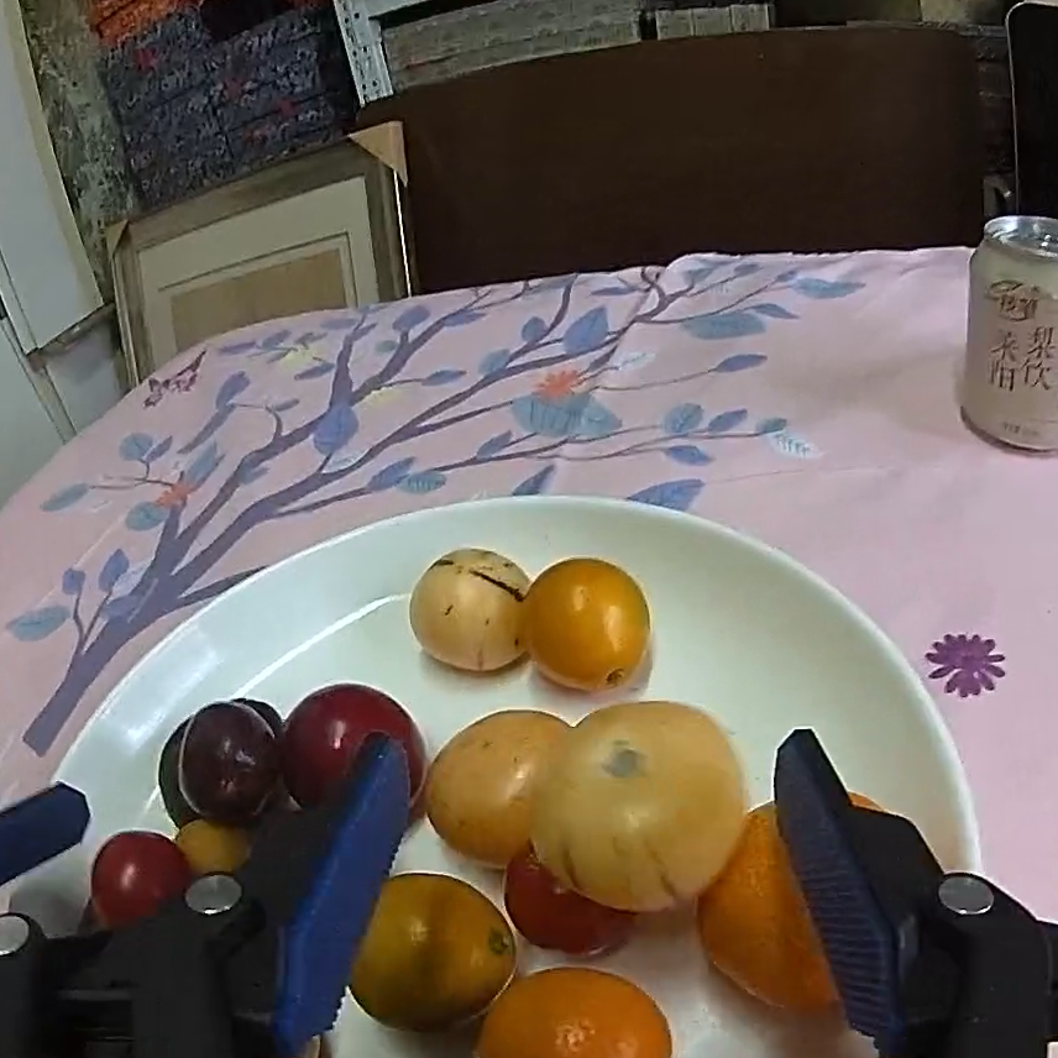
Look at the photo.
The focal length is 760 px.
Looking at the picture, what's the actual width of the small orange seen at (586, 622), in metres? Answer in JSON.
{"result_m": 0.036}

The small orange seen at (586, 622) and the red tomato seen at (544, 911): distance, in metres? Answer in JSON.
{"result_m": 0.083}

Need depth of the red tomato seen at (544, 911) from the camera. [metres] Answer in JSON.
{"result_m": 0.147}

